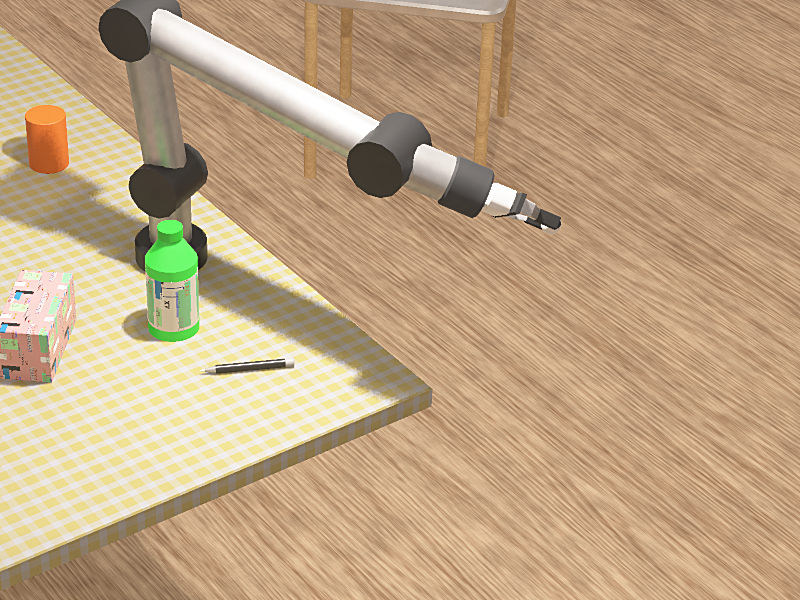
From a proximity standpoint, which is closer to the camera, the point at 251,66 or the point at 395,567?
the point at 251,66

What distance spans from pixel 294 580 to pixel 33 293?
3.743 feet

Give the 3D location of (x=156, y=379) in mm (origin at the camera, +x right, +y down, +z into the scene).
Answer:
(-287, 94, 2341)

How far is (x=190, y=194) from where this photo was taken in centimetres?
247.5

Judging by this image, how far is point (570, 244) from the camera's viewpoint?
167.17 inches

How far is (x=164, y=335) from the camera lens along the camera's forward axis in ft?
7.874

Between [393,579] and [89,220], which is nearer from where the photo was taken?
[89,220]

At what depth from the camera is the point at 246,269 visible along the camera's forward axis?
253.8 centimetres

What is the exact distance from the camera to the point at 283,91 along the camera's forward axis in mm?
2255

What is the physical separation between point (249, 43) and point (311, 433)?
2818mm

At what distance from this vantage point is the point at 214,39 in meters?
2.314

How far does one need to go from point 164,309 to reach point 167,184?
0.163 meters

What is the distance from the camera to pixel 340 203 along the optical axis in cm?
435.2

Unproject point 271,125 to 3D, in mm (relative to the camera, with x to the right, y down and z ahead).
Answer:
(-299, -406, 4624)

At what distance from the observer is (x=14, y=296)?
92.57 inches

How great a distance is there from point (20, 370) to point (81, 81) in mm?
2541

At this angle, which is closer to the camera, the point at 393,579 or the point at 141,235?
the point at 141,235
